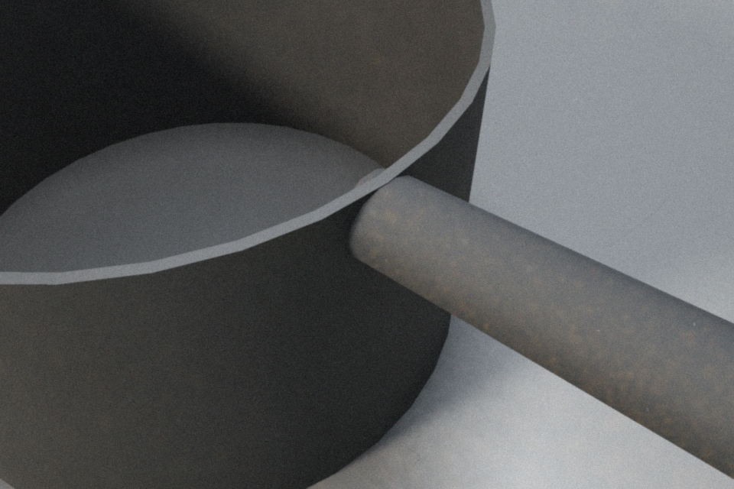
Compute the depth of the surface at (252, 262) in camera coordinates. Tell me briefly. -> 15.1 centimeters.
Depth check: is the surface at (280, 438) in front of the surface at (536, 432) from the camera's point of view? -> Yes.
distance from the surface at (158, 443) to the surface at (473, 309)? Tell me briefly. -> Approximately 9.5 centimeters.
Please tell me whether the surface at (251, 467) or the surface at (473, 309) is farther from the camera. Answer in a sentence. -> The surface at (251, 467) is more distant.
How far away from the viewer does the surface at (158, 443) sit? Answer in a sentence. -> I'd estimate 19.1 centimeters.
